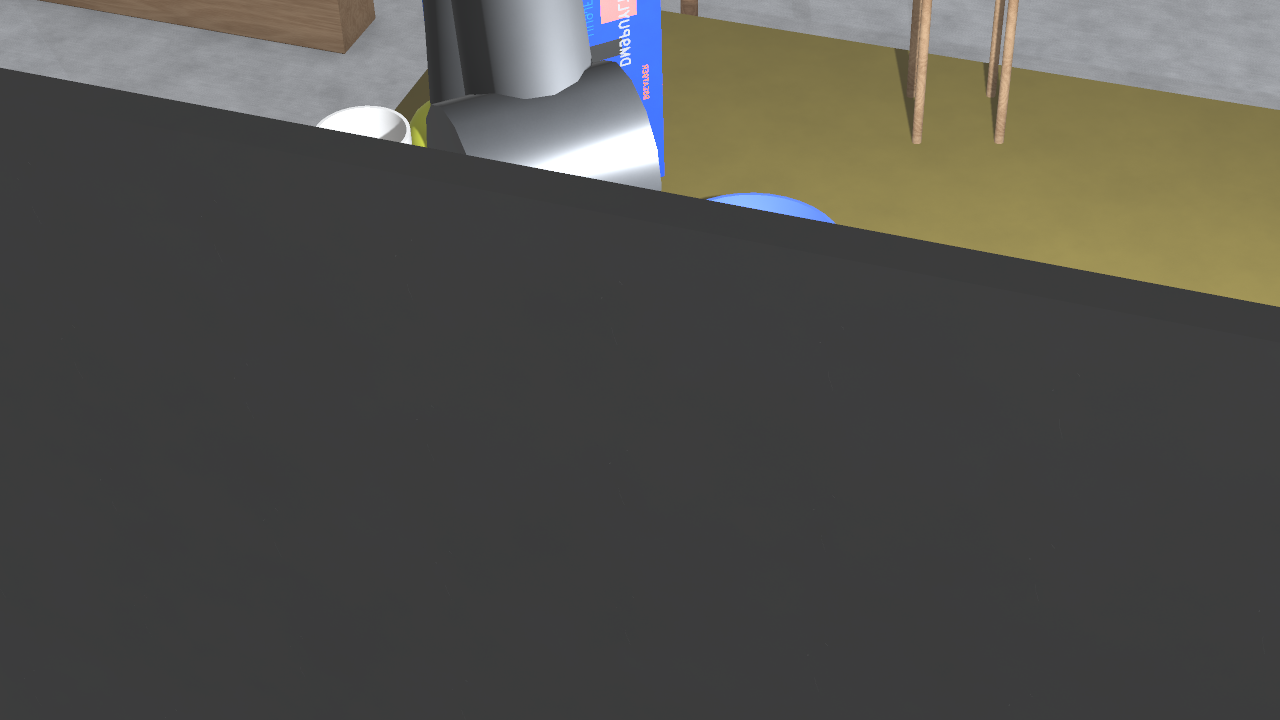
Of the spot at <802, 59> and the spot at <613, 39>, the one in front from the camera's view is the spot at <613, 39>.
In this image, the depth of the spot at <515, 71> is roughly 1.00m.
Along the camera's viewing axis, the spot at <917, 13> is 1.78m out.
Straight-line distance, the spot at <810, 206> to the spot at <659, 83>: 0.17m.
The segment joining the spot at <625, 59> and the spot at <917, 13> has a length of 0.29m.
